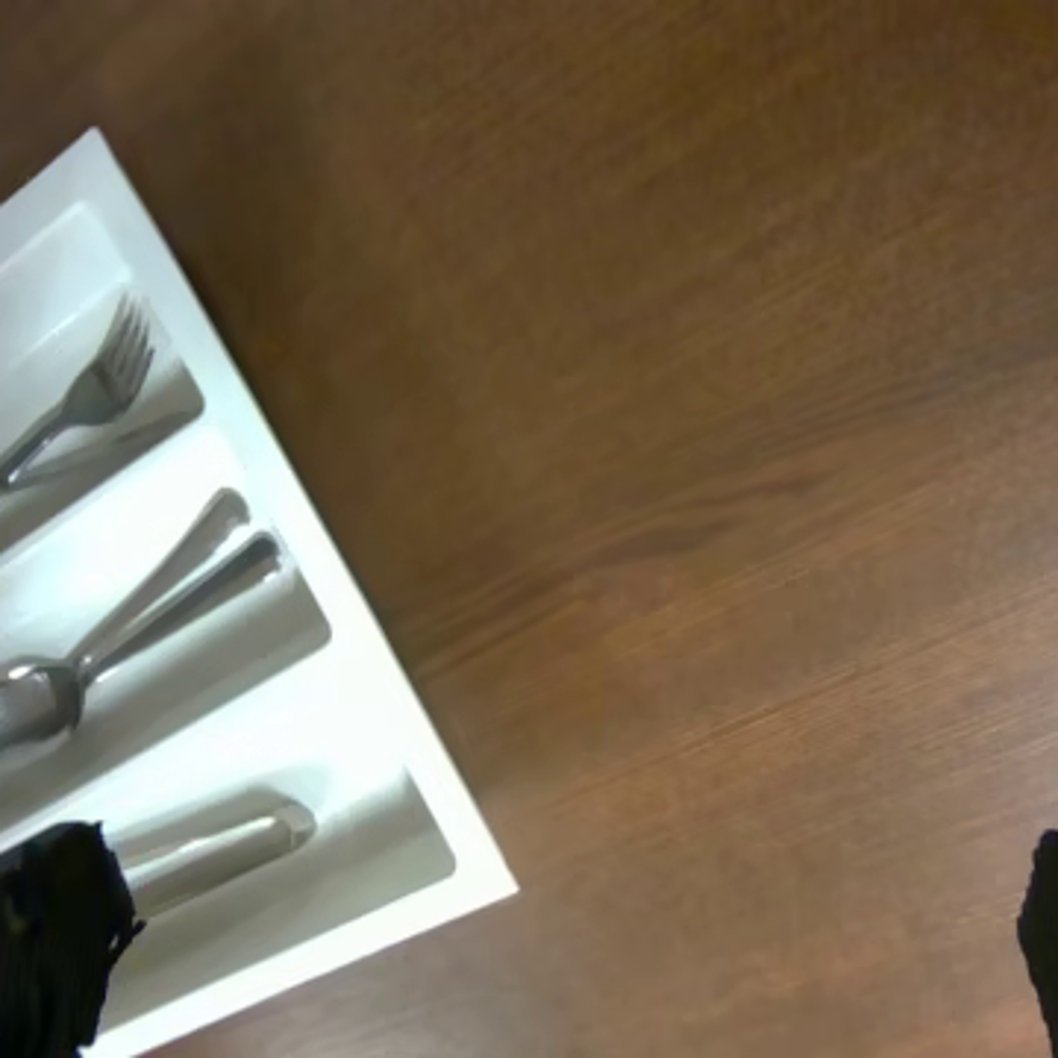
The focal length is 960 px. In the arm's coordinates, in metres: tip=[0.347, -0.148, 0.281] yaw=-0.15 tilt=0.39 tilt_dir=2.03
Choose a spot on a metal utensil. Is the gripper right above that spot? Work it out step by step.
Metal utensil: at (22, 709)
Where the gripper would land: (736, 536)
Error right in the image ≈ -0.325 m
Error up in the image ≈ -0.091 m
Image right, in the arm's axes = (cos(yaw), sin(yaw)) = (cos(-0.15), sin(-0.15)) = (0.989, -0.149)
Image up, in the arm's axes = (-sin(yaw), cos(yaw)) = (0.149, 0.989)
Move = error right × image right + error up × image up = -0.325 × (0.989, -0.149) + (-0.091) × (0.149, 0.989) = (-0.335, -0.042) m
New position = tip + move = (0.347, -0.148) + (-0.335, -0.042) = (0.012, -0.190) m
Distance to move = √((-0.335)² + (-0.042)²) = 0.338 m
Lined up (within 0.02 m)? 0.338 ≥ 0.02, so no
